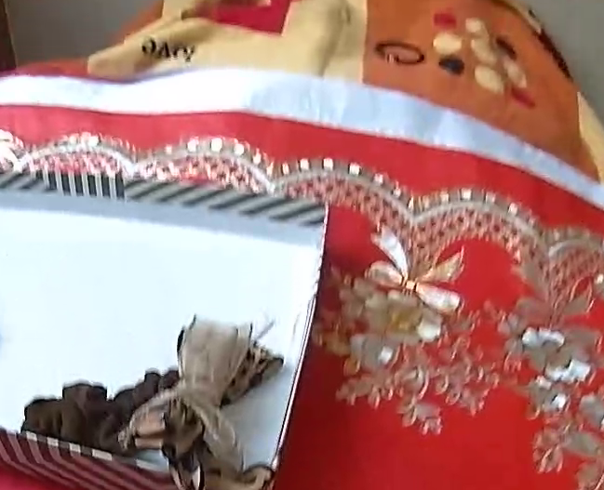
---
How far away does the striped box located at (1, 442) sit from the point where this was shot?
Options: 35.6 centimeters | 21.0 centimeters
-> 21.0 centimeters
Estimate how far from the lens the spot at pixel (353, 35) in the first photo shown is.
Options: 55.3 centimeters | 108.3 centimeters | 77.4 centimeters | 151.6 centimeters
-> 55.3 centimeters
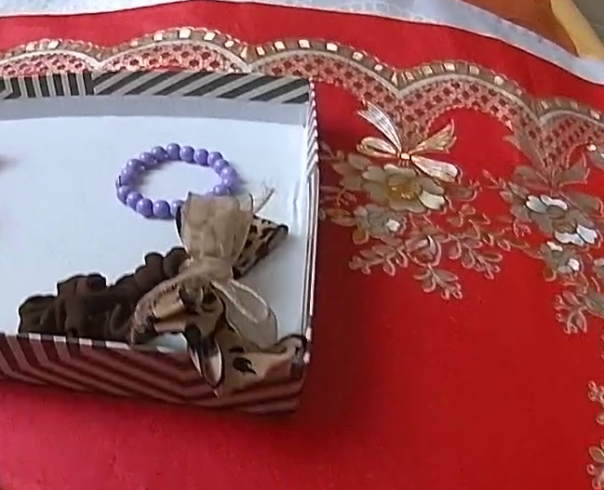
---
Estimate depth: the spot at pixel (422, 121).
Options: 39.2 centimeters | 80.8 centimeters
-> 39.2 centimeters
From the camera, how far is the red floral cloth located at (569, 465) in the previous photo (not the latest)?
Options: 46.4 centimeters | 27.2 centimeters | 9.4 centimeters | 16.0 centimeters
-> 27.2 centimeters
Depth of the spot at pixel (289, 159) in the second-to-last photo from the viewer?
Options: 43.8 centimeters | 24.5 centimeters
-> 43.8 centimeters
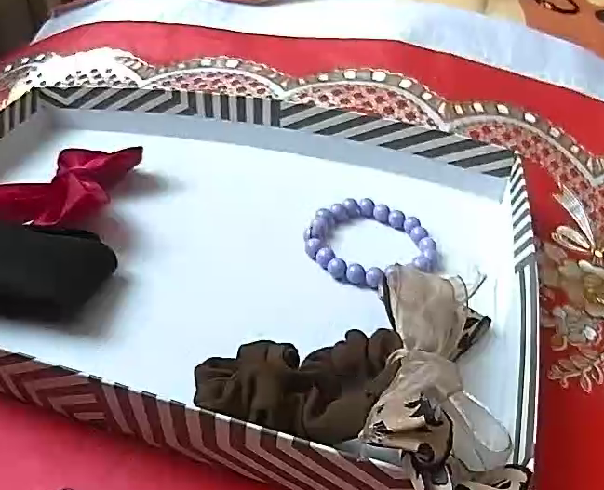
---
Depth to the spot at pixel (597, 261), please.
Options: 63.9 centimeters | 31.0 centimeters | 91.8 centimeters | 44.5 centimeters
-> 31.0 centimeters
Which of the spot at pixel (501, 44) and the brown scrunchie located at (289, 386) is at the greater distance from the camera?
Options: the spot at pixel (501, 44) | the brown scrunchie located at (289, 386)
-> the spot at pixel (501, 44)
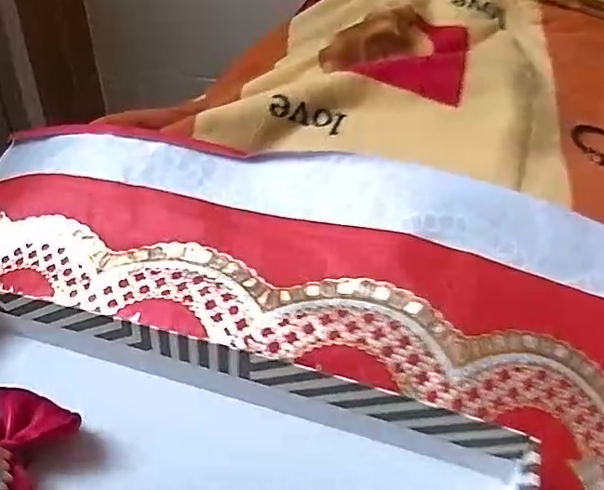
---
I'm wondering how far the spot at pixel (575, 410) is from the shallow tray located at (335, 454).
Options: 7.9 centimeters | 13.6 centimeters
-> 13.6 centimeters
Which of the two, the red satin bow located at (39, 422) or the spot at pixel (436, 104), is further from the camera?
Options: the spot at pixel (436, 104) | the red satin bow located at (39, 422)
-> the spot at pixel (436, 104)
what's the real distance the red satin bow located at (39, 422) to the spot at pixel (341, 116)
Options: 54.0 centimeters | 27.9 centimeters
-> 27.9 centimeters
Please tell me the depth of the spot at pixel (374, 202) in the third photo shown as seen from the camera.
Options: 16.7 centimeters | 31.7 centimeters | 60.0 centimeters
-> 31.7 centimeters
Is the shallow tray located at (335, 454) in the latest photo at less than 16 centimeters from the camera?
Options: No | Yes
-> No
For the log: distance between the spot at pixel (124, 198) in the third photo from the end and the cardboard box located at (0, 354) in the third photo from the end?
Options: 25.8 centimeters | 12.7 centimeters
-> 12.7 centimeters
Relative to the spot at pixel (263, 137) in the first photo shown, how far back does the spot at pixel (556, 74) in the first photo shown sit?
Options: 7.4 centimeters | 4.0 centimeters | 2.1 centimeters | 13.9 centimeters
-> 13.9 centimeters
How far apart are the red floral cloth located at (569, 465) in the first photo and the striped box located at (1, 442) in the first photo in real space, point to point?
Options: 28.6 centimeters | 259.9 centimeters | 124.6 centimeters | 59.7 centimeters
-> 28.6 centimeters
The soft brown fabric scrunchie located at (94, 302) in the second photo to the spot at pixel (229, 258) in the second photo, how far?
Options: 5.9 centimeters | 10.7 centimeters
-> 5.9 centimeters
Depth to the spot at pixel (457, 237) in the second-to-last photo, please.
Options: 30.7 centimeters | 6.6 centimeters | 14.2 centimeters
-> 30.7 centimeters
